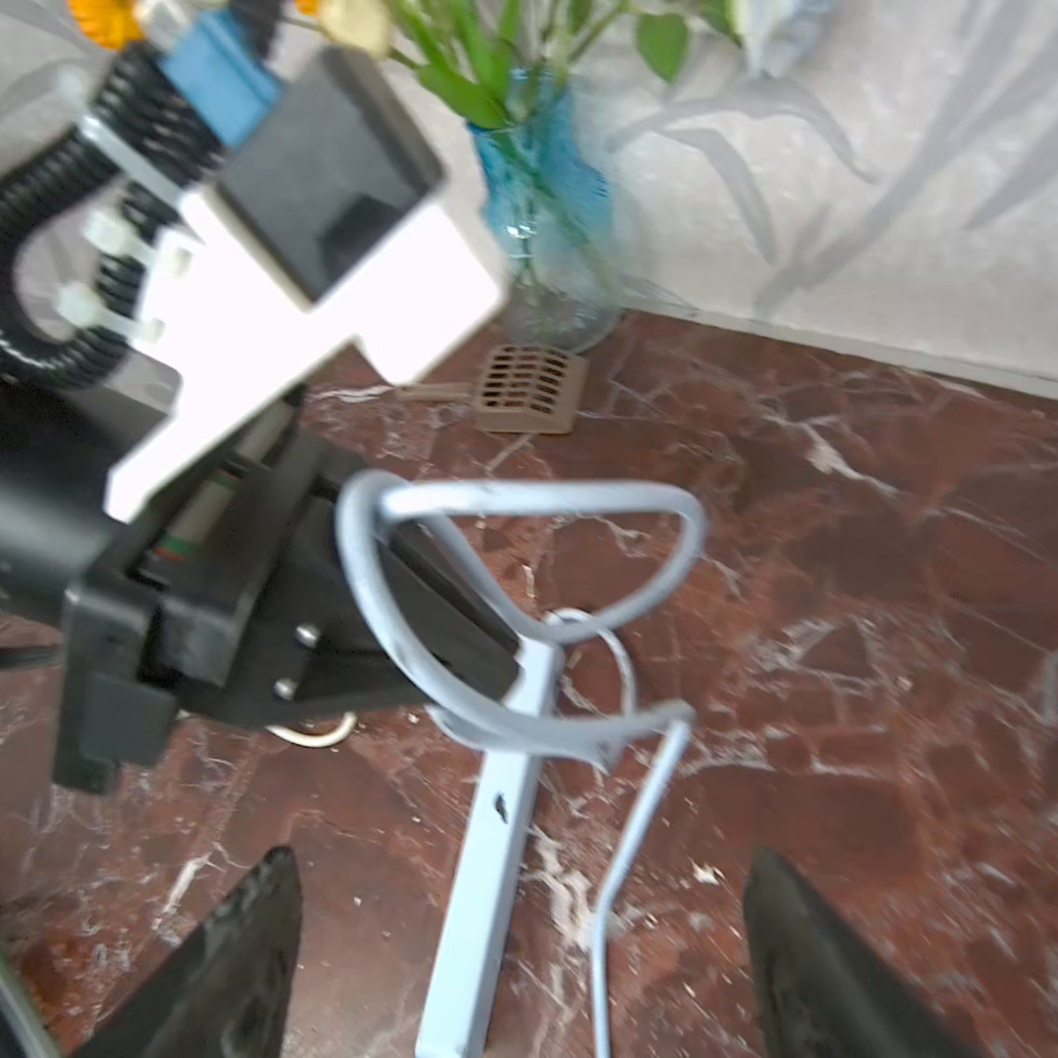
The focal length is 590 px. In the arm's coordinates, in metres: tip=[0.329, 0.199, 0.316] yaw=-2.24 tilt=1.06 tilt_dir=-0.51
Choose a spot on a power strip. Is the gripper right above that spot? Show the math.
Power strip: pixel (474, 918)
Going straight down, the gripper lands at: (658, 925)
Error right in the image ≈ -0.102 m
Error up in the image ≈ 0.003 m
Image right, in the arm's axes = (cos(yaw), sin(yaw)) = (cos(-2.24), sin(-2.24)) = (-0.620, -0.784)
Image up, in the arm's axes = (-sin(yaw), cos(yaw)) = (0.784, -0.620)
Move = error right × image right + error up × image up = -0.102 × (-0.620, -0.784) + 0.003 × (0.784, -0.620) = (0.066, 0.078) m
Target = tip + move = (0.329, 0.199) + (0.066, 0.078) = (0.395, 0.277) m
Distance to move = √(0.066² + 0.078²) = 0.102 m
Lined up (within 0.02 m)? 0.102 ≥ 0.02, so no
